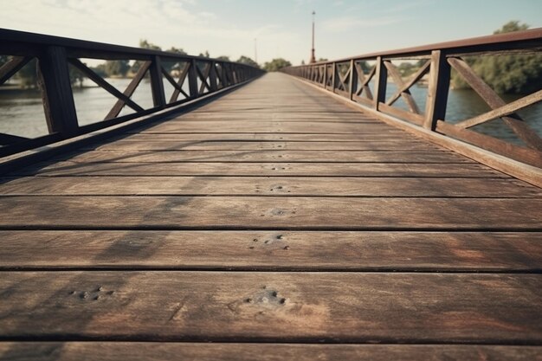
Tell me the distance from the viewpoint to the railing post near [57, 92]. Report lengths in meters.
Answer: 3.324 m
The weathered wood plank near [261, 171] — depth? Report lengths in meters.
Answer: 2.943 m
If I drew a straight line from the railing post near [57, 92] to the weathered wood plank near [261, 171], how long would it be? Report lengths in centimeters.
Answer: 205.6 cm
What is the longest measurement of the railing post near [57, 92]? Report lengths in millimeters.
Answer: 837 mm
